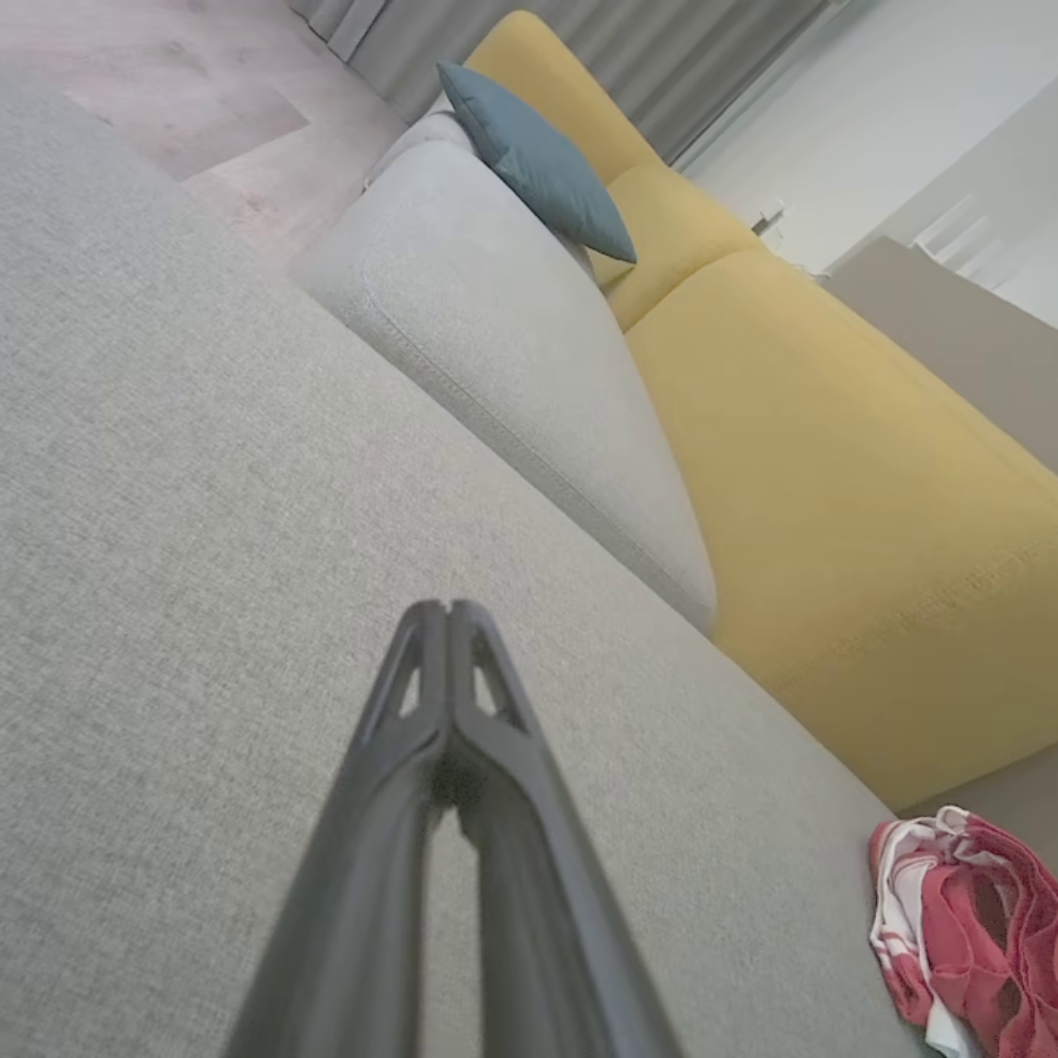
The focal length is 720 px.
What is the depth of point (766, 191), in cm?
232.1
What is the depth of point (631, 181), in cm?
238.9
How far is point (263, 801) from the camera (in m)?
0.19
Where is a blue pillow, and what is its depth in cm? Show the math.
Position in the image: (538, 162)
Edge pixels: (442, 63), (633, 263)
Apparent size = sqrt((633 - 442)**2 + (263 - 63)**2) = 277 px
Physical size ~ 65.5 cm
Distance = focal length * physical size / apparent size = 720 * 65.5 / 277 = 170.3 cm
